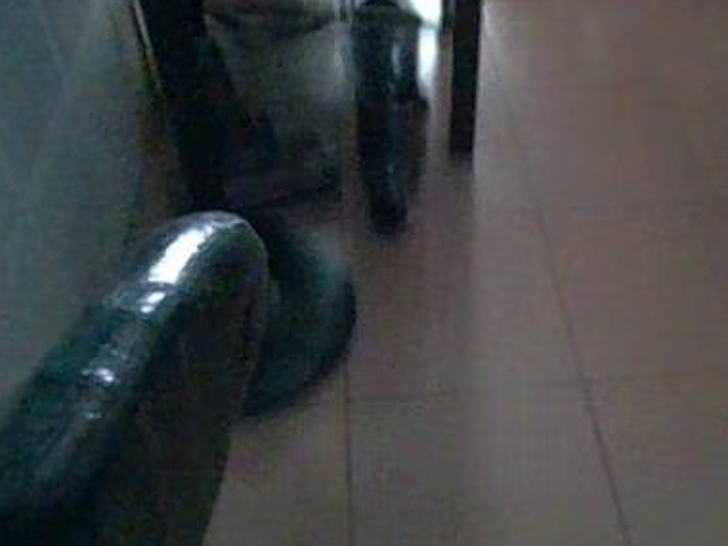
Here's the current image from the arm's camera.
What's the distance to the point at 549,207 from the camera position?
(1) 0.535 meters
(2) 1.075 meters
(2)
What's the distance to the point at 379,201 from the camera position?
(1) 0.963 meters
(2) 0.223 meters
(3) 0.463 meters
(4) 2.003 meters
(1)
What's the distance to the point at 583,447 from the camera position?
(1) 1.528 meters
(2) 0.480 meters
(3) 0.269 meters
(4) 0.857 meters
(4)
